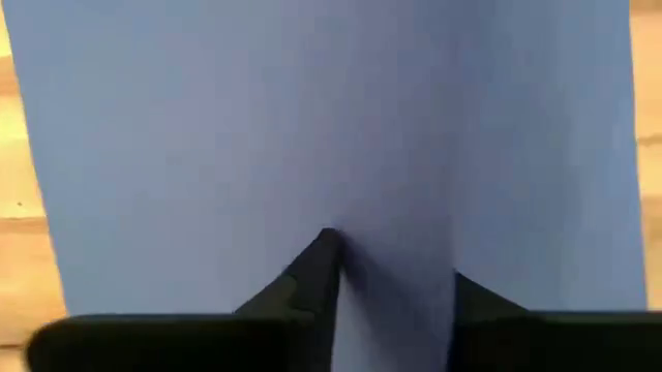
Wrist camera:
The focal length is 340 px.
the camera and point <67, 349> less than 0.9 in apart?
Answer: no
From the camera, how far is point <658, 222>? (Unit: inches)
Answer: 4.3 in
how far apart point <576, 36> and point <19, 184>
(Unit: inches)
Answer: 10.6 in
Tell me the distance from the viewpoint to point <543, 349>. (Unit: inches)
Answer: 1.4 in
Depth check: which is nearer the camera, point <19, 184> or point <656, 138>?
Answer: point <656, 138>
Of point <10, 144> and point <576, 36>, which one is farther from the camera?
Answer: point <10, 144>
